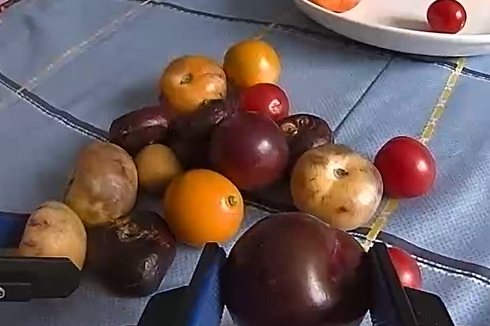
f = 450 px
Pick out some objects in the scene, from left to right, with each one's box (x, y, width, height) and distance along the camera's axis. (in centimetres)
- orange fruit: [159, 56, 68, 58], 27.0 cm
- orange fruit: [163, 169, 81, 78], 19.8 cm
- orange fruit: [222, 39, 59, 49], 28.2 cm
- red tomato: [238, 83, 52, 38], 26.3 cm
- red tomato: [374, 136, 62, 62], 22.0 cm

